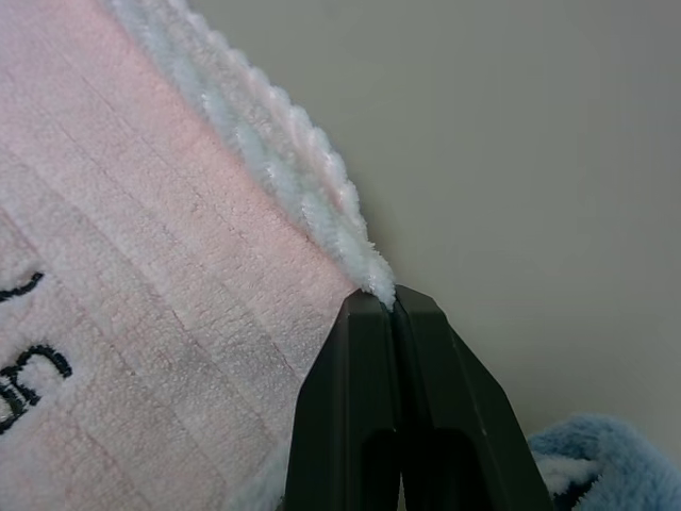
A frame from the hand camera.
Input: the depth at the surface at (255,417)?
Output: 8.9 cm
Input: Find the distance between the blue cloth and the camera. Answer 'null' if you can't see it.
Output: 7.6 cm
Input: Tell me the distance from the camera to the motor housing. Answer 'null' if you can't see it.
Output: null
